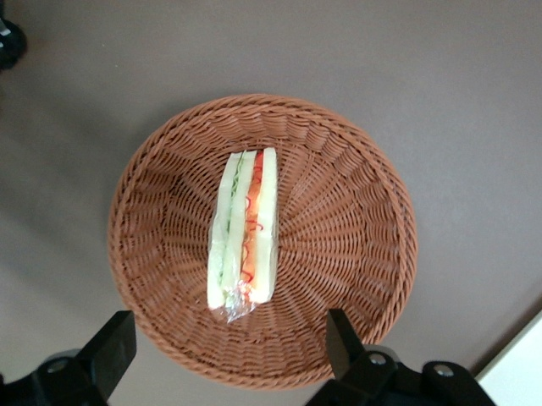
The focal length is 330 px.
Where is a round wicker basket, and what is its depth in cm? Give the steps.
Pixel: (339, 253)
Edges: (140, 326), (382, 155)
Span in pixels = √((382 - 140)² + (326 - 155)²) = 296 px
True span ≈ 28.7 cm
Distance = focal length · true span / span in pixels = 330 · 28.7 / 296 = 32.0 cm
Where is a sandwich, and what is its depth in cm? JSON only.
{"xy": [244, 231], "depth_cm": 26.8}
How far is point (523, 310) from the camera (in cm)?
36.1
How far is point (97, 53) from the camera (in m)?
0.33
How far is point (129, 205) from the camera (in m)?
0.31
